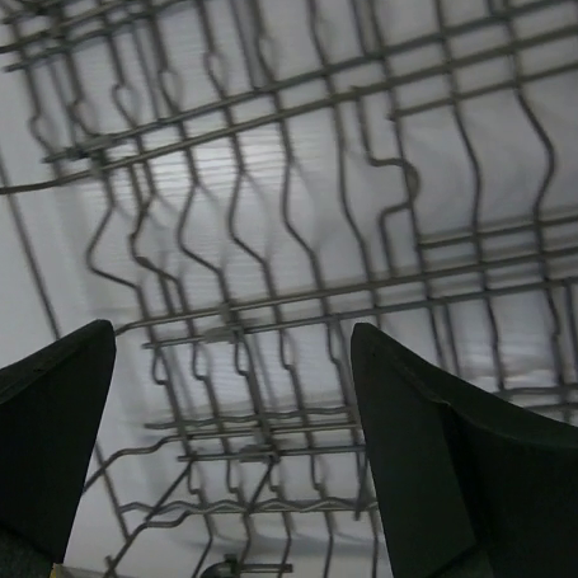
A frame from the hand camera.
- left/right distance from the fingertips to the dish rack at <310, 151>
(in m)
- For the dish rack at <310, 151>: 0.037 meters to the right.
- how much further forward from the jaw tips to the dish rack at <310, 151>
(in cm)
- 13.9 centimeters more.
